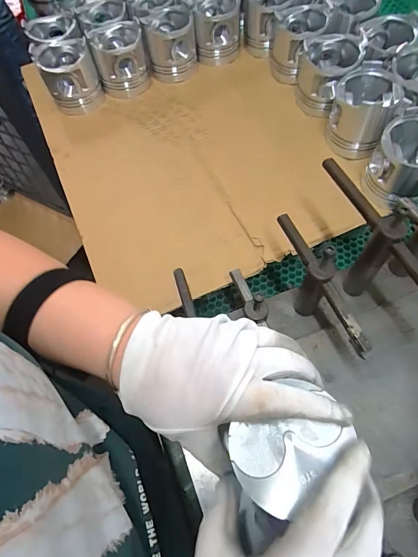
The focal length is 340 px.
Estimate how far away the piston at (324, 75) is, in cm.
52.4
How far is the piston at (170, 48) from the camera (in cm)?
59.0
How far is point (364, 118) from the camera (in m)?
0.440
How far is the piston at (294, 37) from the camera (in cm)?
56.0
